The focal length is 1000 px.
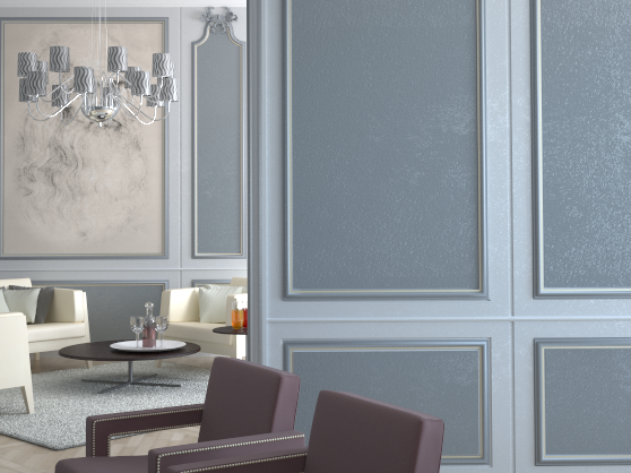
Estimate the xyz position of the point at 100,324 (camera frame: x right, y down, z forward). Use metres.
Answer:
(-1.63, 0.66, 7.63)

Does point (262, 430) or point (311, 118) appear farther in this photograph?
point (311, 118)

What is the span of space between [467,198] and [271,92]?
0.89 m

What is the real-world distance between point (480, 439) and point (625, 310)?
0.78 metres

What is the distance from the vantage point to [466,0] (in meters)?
3.99

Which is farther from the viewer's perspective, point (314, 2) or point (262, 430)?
point (314, 2)

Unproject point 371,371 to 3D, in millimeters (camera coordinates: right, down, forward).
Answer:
(222, 535, 4020)

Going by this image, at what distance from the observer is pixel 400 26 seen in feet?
13.1

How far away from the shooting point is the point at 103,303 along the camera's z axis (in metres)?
7.63

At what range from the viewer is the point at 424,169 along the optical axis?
4.01m

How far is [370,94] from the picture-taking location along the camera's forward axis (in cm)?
400

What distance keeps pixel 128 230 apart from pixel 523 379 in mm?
4270

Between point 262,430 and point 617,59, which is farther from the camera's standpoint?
point 617,59

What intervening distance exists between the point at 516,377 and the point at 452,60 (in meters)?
1.29

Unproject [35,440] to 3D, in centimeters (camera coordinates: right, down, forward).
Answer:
(-133, 97, 482)

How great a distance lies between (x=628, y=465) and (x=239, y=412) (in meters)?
1.83

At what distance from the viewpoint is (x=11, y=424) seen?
5180 mm

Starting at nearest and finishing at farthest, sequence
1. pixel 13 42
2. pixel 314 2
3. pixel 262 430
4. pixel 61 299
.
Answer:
1. pixel 262 430
2. pixel 314 2
3. pixel 61 299
4. pixel 13 42

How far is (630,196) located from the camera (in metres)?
4.03

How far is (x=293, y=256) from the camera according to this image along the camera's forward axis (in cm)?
401

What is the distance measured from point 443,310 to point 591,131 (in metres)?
0.93

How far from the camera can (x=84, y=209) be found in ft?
25.0

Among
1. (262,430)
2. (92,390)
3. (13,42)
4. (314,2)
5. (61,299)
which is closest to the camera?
(262,430)
